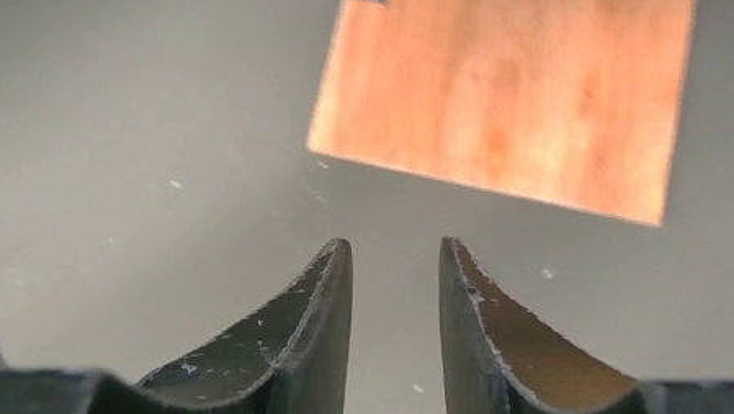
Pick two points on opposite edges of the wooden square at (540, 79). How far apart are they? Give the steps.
True span ~ 22.3 cm
Edge pixels: (333, 38), (678, 107)
Span in the image = sqrt((678 - 333)**2 + (107 - 38)**2) = 352 px
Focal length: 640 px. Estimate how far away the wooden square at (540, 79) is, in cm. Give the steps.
Depth = focal length * true span / span in the image = 640 * 22.3 / 352 = 40.5 cm
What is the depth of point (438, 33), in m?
0.41
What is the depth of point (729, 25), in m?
0.42
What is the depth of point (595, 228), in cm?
40.1
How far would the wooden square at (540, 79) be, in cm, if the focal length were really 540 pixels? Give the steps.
Depth = focal length * true span / span in the image = 540 * 22.3 / 352 = 34.2 cm
